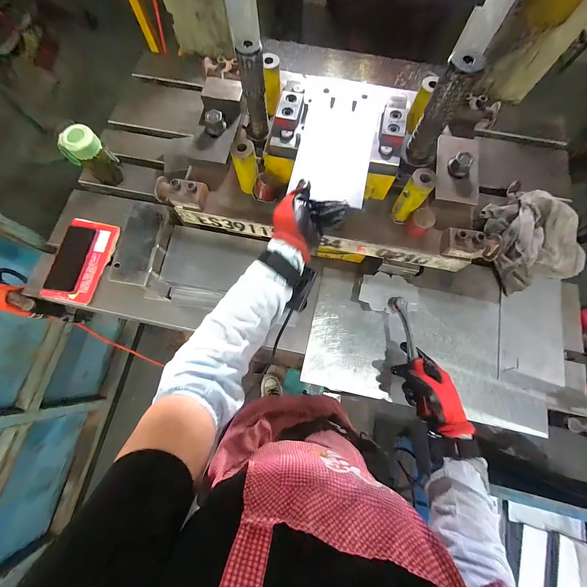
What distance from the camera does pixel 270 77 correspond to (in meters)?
0.519

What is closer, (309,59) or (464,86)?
(464,86)

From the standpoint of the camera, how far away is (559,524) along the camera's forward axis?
104.2cm

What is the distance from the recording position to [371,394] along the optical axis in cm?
54.4

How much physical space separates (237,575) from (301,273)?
0.303 meters

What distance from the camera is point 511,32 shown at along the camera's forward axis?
24.82 inches

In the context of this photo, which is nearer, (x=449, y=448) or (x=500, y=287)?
(x=449, y=448)

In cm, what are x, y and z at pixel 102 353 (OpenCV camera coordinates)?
(-96.6, 30.0, 132.2)

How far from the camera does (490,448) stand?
1.539 meters

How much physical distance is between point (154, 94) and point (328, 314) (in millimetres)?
870

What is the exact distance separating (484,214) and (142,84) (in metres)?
1.042

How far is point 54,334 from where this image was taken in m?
1.002

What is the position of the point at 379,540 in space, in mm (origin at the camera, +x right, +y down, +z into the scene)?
(66, 188, 200)

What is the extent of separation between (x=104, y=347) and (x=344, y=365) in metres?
1.322

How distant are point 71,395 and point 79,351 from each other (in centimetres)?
19.8

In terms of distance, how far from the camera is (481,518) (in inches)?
13.36

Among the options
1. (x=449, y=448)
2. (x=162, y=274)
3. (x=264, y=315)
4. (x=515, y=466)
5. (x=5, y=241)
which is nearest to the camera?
(x=264, y=315)

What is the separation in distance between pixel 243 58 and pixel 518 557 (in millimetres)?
1785

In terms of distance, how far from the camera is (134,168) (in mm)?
703

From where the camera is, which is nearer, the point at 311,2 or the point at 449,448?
the point at 449,448

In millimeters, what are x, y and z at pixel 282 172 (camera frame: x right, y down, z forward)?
(-21, -229, 496)

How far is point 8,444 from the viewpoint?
0.892 m

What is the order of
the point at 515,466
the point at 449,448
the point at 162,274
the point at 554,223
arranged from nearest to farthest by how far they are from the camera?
the point at 449,448 → the point at 162,274 → the point at 554,223 → the point at 515,466
